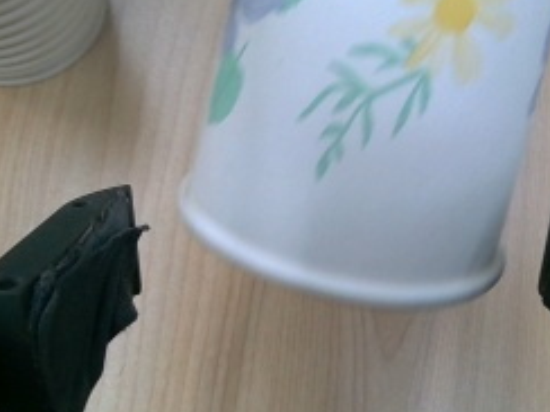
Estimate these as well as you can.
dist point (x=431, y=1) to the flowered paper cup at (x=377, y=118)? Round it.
2 cm

